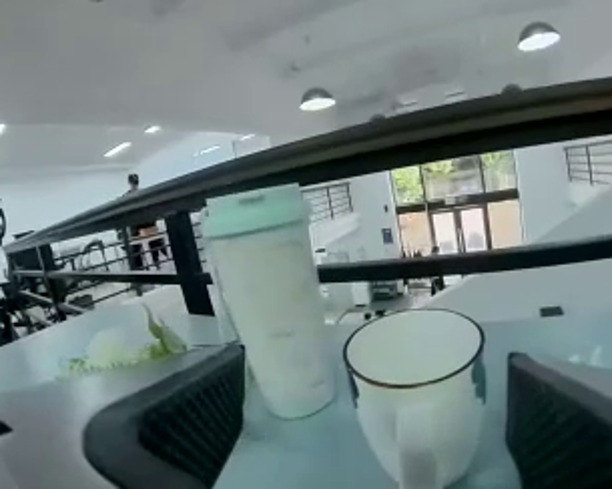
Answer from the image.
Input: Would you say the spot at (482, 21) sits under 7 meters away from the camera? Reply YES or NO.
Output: YES
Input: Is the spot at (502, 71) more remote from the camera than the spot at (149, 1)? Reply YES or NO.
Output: YES
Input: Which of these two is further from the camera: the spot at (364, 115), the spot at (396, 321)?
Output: spot at (364, 115)
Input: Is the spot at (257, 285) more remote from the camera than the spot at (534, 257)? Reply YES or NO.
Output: NO
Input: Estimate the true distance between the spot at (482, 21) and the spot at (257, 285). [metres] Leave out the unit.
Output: 5.33
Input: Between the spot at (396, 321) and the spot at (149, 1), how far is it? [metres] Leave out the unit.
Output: 4.57
